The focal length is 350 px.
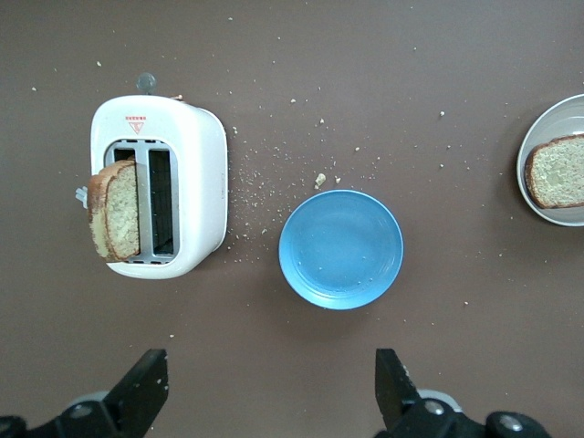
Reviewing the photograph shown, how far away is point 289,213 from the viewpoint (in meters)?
0.580

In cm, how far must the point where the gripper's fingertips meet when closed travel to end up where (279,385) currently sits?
52.8

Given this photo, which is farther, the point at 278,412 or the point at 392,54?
the point at 278,412

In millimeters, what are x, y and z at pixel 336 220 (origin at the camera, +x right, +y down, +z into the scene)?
(66, -4, 572)

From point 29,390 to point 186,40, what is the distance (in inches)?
27.02

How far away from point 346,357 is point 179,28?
602mm

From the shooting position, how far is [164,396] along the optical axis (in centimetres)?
14.6

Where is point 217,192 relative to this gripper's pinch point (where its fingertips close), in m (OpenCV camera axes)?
(-0.100, -0.106, 0.339)

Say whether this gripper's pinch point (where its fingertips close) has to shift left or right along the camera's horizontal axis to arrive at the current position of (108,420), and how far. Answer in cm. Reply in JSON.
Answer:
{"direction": "left", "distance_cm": 4.3}

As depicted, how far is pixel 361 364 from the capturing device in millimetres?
626

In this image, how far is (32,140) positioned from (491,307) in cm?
81.1

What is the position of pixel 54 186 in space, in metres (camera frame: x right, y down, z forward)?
(-0.401, -0.060, 0.583)

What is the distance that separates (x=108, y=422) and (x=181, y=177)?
0.339 m

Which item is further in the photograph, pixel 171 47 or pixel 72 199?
pixel 72 199

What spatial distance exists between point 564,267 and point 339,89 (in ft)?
1.547

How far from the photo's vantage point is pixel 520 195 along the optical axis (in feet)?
1.845

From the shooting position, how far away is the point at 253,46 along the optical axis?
534mm

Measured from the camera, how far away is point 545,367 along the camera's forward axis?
2.015 feet

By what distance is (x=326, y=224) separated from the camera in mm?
575

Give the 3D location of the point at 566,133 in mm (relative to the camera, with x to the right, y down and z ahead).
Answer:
(415, -136, 537)

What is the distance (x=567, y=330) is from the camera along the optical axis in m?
0.601

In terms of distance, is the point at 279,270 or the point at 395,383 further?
the point at 279,270

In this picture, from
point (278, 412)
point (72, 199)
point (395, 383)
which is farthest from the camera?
point (278, 412)

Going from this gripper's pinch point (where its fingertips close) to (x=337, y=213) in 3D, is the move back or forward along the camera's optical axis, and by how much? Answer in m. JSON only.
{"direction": "forward", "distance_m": 0.404}

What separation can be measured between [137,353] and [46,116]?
429mm

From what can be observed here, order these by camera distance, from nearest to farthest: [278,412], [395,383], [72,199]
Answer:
[395,383]
[72,199]
[278,412]

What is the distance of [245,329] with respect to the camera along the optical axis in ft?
2.035
